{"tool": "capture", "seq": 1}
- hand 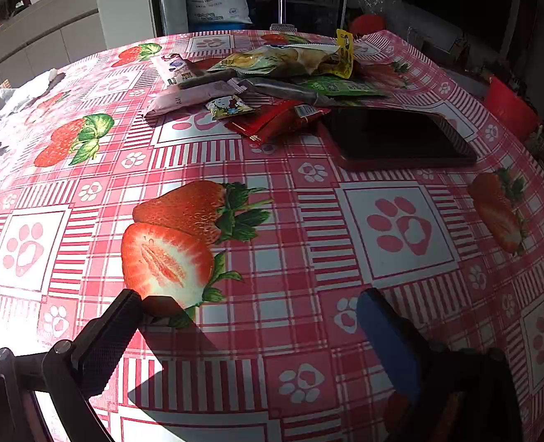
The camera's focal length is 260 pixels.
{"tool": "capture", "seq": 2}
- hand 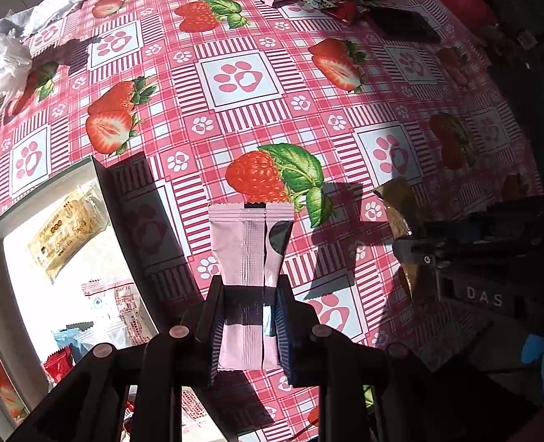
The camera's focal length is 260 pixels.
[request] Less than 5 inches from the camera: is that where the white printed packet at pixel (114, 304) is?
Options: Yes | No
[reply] No
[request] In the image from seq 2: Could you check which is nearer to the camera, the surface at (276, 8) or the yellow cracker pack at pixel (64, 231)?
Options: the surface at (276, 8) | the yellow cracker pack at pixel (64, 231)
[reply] the yellow cracker pack at pixel (64, 231)
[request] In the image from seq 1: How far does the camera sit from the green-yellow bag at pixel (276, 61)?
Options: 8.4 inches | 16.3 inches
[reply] 8.4 inches
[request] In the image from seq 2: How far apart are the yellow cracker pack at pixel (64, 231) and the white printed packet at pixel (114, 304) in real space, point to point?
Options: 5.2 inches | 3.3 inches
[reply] 3.3 inches
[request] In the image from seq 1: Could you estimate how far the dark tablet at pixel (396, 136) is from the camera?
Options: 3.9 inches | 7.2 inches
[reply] 7.2 inches
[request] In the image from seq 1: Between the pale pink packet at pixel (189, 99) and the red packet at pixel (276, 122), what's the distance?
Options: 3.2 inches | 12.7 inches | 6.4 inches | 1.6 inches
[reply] 3.2 inches
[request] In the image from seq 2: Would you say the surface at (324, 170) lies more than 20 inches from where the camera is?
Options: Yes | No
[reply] No
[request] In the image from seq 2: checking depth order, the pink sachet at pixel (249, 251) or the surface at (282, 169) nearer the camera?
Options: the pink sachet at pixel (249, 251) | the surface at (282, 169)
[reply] the pink sachet at pixel (249, 251)
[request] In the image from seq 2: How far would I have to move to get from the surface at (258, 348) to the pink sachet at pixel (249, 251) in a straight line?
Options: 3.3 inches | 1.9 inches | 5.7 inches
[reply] 1.9 inches
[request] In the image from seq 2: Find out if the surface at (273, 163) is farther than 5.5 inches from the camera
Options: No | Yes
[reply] Yes
